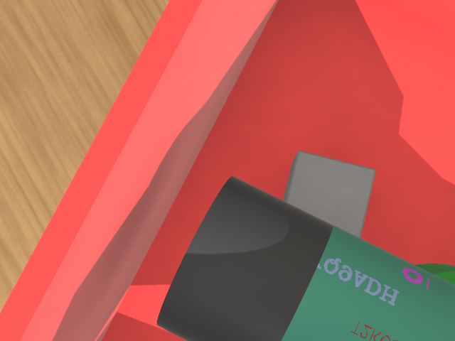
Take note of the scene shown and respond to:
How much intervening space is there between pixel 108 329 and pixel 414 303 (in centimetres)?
16.4

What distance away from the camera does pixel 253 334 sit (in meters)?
0.26

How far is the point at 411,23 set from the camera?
0.39m

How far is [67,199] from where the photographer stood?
209mm

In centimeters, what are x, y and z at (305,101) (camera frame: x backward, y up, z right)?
(-38.4, 3.3, 3.8)

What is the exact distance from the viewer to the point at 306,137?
1.251ft

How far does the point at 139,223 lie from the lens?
30.5cm

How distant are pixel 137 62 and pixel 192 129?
106 mm

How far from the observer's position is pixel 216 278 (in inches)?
10.03

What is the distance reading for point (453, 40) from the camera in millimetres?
389

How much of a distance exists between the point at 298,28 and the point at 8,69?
0.14 m

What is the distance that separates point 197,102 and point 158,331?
0.12 meters

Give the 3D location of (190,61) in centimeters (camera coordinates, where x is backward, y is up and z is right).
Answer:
(-24.5, 3.4, -1.1)

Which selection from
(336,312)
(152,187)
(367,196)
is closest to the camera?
(336,312)

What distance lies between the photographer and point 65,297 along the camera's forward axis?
0.23 meters

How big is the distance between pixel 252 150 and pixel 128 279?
8.6 cm

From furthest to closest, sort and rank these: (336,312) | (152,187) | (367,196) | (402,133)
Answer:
(402,133), (367,196), (152,187), (336,312)

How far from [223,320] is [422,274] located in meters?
0.07

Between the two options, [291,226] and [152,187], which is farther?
[152,187]

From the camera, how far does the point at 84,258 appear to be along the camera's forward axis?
23.2cm

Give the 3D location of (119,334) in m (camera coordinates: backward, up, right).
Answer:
(-0.367, -0.076, -0.050)

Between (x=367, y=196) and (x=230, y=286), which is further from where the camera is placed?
(x=367, y=196)

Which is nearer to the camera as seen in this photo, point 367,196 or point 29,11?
point 367,196
